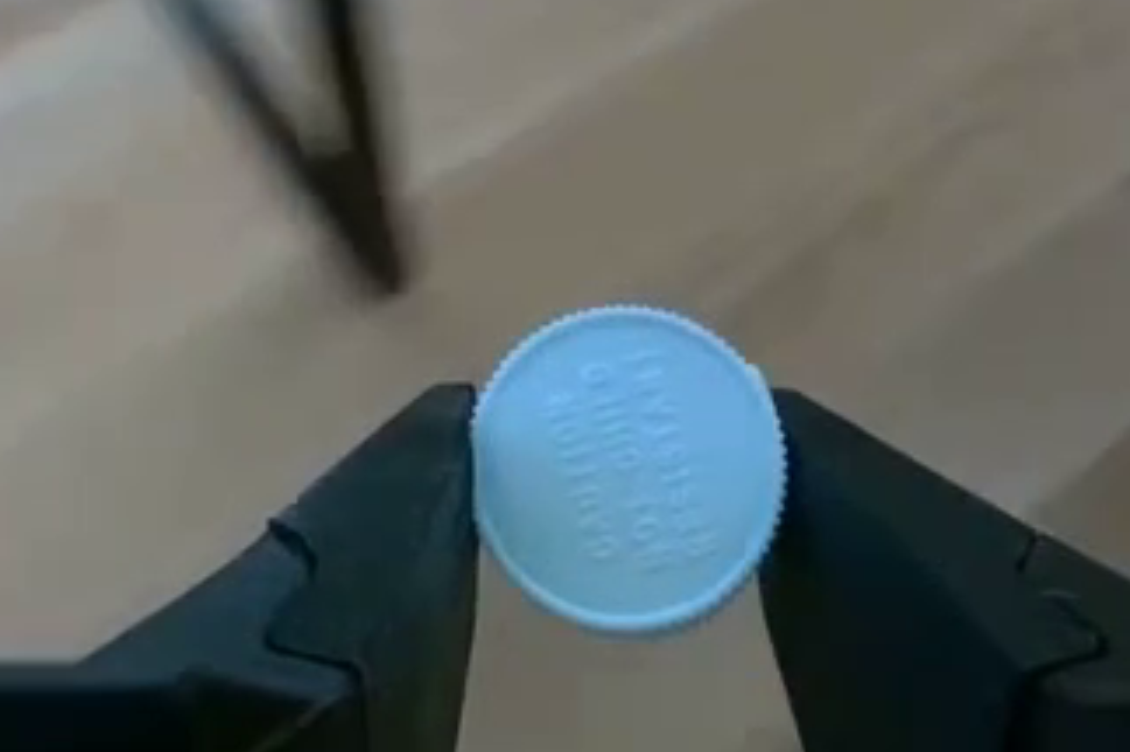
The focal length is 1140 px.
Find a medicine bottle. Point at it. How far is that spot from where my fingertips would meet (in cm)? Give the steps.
Where the fingertips would meet: pixel (634, 445), depth ~ 11.0 cm
Medicine bottle: pixel (624, 470), depth ~ 9.6 cm
Ahead = object depth - fingertip depth = 9.6 - 11.0 = -1.4 cm
Right of the fingertips ~ -0.2 cm
Down from the fingertips ~ 0.0 cm
Total distance = sqrt(ahead**2 + right**2 + down**2) = sqrt((-1.4)**2 + (-0.2)**2 + 0.0**2) = 1.4 cm
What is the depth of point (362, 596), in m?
0.065
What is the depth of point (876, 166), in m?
0.268
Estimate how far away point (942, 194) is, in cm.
26.6
